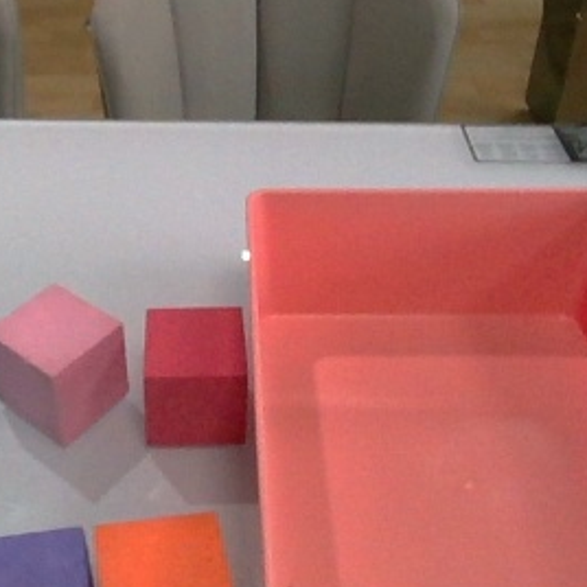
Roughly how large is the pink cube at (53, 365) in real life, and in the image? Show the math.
Actual size ≈ 8.9 cm
Edge pixels: (8, 404), (111, 316)
Size in the image = √((111 - 8)² + (404 - 316)²) = 135 px
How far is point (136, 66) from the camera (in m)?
1.070
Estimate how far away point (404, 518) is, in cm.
48.1
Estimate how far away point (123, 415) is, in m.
0.558
